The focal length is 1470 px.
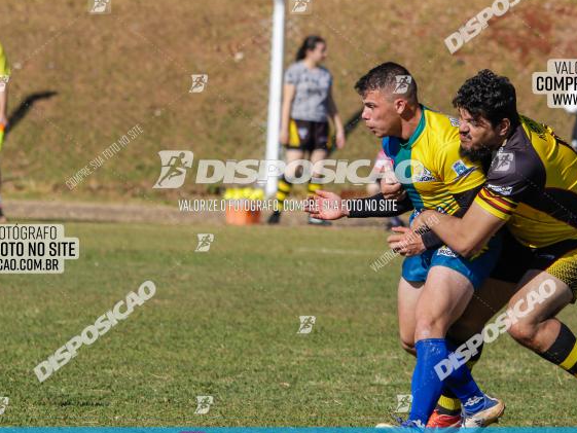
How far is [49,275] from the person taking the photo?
527 inches

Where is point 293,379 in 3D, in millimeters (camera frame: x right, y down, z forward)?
(31, 979, 8886)

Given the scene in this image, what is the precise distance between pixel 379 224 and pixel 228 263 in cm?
469

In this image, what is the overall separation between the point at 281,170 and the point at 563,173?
1259 centimetres

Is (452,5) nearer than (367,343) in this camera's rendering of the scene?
No

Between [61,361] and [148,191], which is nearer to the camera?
[61,361]

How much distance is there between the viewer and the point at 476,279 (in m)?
7.36

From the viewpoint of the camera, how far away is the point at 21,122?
71.5ft

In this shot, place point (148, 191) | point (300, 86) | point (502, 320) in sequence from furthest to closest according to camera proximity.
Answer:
point (148, 191) > point (300, 86) > point (502, 320)

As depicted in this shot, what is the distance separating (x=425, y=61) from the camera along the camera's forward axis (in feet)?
72.5

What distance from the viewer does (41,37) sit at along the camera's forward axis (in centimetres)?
2302

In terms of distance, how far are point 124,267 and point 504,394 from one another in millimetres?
5850

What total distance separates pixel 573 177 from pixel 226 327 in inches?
159

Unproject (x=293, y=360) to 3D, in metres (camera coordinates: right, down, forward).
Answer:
(0.03, 0.93, 9.52)

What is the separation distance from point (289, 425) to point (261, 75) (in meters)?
15.0

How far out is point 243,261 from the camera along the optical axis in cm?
1448

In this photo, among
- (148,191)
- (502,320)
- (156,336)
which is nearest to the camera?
(502,320)

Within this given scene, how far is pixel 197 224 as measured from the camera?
18249mm

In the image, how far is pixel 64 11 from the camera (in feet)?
76.8

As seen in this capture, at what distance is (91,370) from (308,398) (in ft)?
5.06

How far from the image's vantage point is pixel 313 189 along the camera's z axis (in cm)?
1754

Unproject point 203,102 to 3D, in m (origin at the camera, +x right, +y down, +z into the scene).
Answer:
(-1.28, -1.71, 22.08)

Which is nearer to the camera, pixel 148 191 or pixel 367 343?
pixel 367 343
